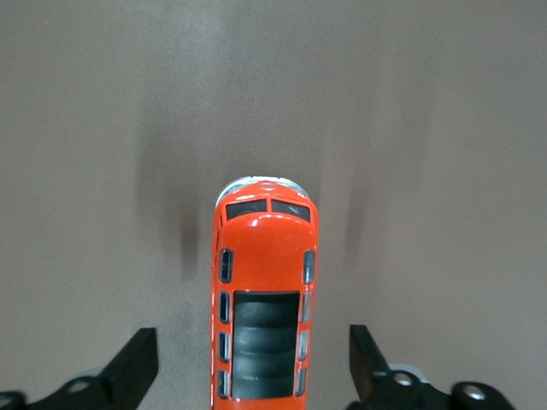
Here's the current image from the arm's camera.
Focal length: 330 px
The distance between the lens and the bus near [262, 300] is 134mm.
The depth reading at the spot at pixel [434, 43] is 174mm.
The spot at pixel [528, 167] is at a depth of 191mm.
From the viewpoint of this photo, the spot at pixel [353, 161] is 180mm away.
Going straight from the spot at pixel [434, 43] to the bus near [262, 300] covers 158mm.
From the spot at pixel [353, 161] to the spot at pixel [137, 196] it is 116mm.
